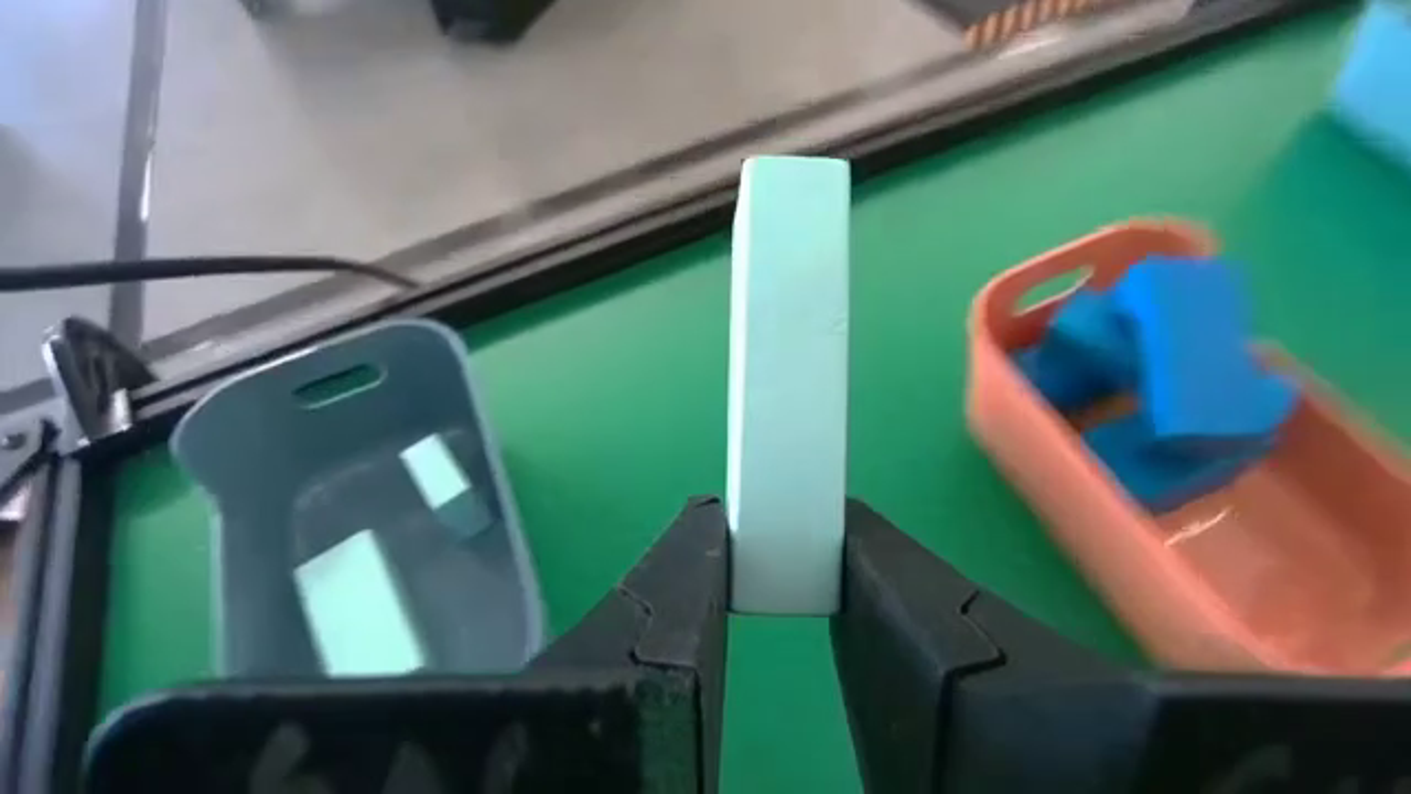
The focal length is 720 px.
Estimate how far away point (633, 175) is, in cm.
171.8
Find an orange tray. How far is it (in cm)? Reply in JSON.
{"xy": [1251, 581], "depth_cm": 24.1}
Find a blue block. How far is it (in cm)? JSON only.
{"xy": [1218, 404], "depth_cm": 21.3}
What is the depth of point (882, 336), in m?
0.317
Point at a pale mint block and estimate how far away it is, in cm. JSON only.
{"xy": [785, 455], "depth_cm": 9.3}
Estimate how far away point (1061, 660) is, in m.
0.061
